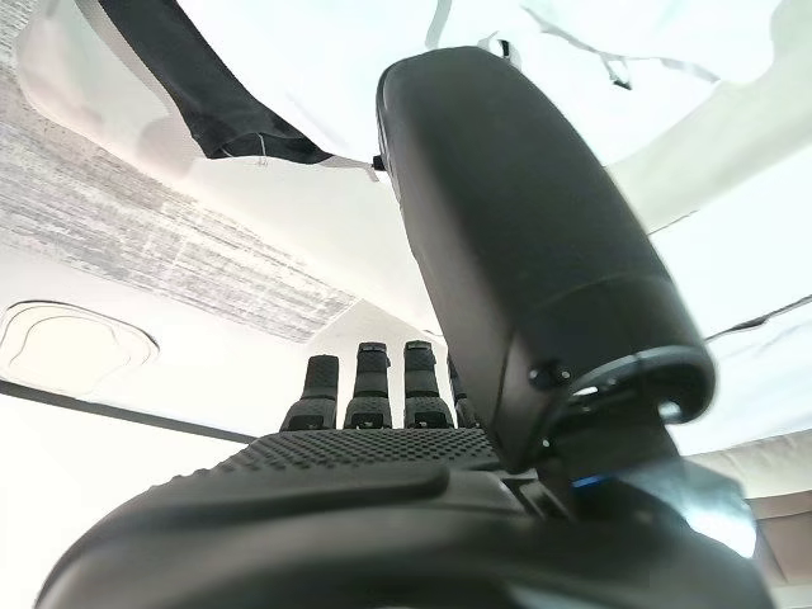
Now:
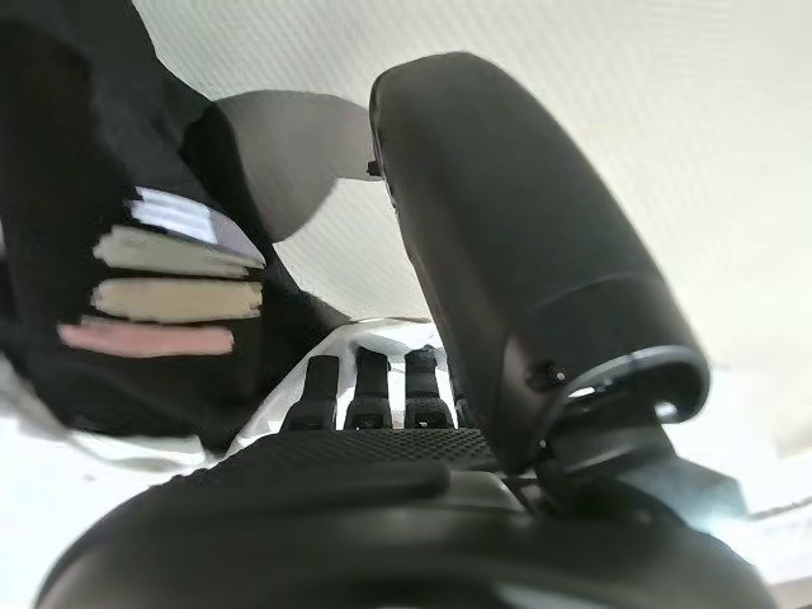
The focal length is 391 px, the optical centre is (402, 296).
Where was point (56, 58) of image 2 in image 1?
out of view
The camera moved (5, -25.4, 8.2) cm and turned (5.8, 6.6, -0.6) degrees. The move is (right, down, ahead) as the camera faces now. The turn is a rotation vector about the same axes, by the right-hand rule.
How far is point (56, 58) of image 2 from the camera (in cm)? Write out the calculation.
In image 1: out of view, so can't triangulate
Depth ≈ 10.8 cm
